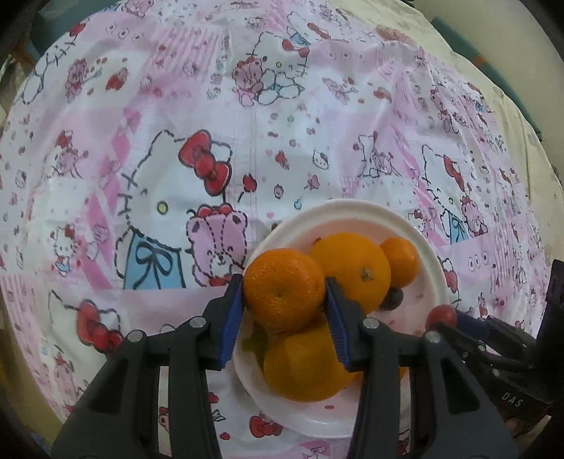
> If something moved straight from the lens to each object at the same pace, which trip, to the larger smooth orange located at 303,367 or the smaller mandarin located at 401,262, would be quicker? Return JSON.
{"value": "the larger smooth orange"}
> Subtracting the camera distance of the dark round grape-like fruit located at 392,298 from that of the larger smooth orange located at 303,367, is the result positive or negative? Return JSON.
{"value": "negative"}
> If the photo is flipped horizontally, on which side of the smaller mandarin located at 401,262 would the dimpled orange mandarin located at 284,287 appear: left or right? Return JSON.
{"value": "right"}
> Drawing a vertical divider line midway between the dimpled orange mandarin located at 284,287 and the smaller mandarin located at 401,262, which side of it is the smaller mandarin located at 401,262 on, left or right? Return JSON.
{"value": "right"}
